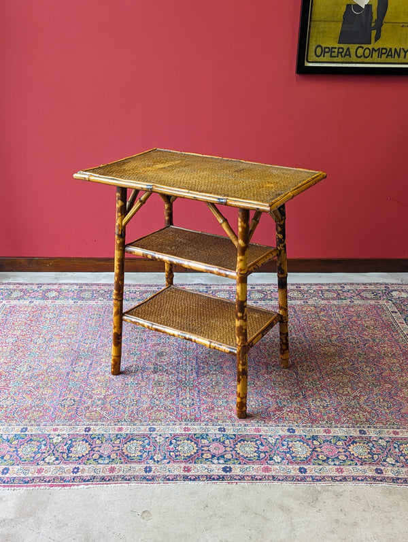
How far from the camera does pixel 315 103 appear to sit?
3.36 m

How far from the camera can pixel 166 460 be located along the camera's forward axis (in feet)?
6.92

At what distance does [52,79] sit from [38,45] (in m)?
0.19

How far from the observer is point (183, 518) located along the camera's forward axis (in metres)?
1.87

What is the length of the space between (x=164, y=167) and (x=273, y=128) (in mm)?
1198

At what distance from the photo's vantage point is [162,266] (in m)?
3.67

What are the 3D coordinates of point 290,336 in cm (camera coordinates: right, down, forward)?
(44, 34, 294)

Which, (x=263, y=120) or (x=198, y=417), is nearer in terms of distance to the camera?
(x=198, y=417)

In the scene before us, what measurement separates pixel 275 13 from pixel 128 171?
1486mm

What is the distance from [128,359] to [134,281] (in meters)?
0.88

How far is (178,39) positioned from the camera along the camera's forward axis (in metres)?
3.21

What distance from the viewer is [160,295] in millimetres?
2791

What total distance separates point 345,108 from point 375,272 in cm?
106

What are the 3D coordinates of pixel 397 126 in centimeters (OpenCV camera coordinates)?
(115, -86, 341)

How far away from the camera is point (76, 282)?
11.4 ft

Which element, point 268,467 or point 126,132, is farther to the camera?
point 126,132

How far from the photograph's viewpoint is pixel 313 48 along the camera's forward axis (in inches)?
126

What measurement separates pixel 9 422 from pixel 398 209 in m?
2.57

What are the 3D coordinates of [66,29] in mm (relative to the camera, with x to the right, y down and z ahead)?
(-768, -1346, 3182)

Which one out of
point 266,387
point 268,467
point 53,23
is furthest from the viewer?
point 53,23

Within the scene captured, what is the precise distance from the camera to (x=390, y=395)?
2.49 m

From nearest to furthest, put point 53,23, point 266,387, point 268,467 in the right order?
point 268,467, point 266,387, point 53,23
